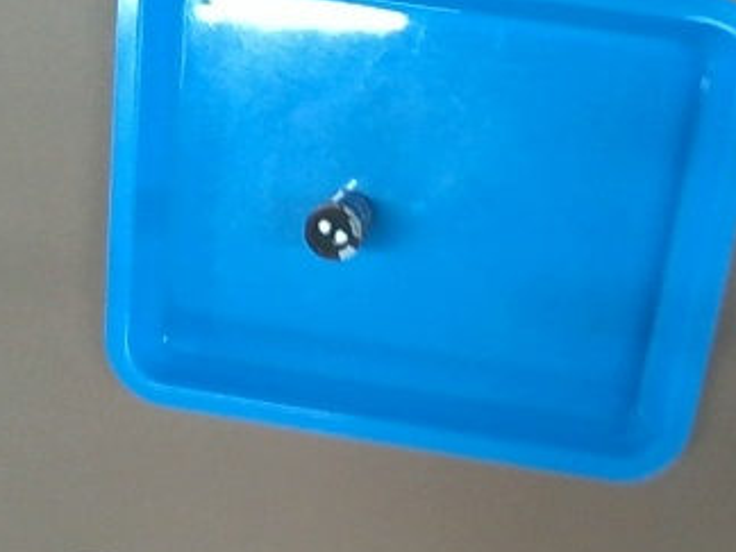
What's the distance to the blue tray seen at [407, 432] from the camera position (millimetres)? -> The blue tray seen at [407, 432] is at a depth of 505 mm.
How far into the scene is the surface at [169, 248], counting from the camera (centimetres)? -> In camera coordinates, the surface at [169, 248] has a depth of 52.3 cm.
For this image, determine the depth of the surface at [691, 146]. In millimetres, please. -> The distance between the lens and the surface at [691, 146] is 463 mm.
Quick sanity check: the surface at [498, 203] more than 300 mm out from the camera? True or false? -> True
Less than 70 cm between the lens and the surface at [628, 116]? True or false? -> True
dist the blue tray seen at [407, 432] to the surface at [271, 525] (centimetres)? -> A string stretched from the blue tray seen at [407, 432] to the surface at [271, 525] would measure 12.3 cm.
